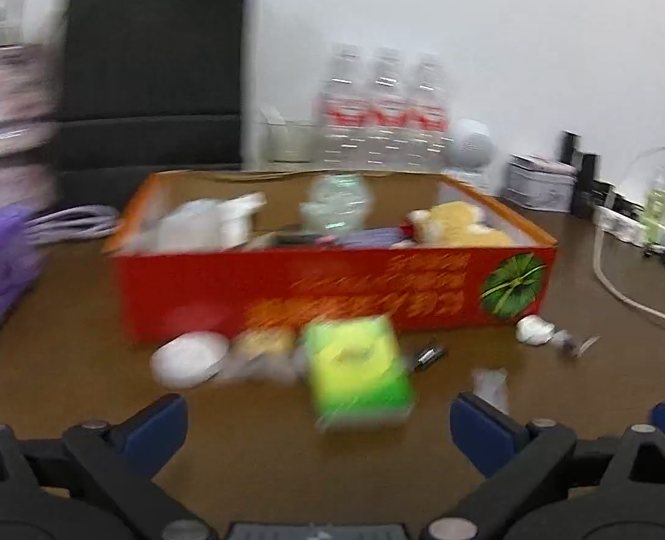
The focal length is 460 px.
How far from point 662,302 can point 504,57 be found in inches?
18.75

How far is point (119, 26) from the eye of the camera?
1.512ft

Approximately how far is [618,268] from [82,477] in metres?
0.608

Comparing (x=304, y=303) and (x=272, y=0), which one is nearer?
(x=304, y=303)

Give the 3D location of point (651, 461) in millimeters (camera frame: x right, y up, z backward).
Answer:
(66, -38, -71)

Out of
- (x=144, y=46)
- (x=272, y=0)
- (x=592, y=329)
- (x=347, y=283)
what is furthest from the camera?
(x=272, y=0)

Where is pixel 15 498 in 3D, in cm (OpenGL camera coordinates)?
(-5.2, -3.7, -5.5)

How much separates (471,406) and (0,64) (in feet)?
2.068

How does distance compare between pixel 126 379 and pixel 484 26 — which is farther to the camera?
pixel 484 26

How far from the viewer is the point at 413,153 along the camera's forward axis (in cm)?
67.4

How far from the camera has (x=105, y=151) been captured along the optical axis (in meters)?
0.513

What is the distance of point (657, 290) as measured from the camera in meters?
0.456

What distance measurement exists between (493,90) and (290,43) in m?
0.345

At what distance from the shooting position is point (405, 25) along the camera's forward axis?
0.630 m

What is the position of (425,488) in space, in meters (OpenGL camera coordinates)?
(0.047, -0.109, -0.207)

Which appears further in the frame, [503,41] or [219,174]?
[503,41]

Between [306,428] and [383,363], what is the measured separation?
56mm

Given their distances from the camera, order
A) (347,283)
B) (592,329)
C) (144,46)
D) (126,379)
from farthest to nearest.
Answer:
(144,46) → (592,329) → (347,283) → (126,379)

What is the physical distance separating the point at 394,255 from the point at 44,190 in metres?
0.511

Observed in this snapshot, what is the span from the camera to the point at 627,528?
1.95 inches

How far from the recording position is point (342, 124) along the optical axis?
0.630 metres

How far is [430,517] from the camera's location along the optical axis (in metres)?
0.191

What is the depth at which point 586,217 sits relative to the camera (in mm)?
707
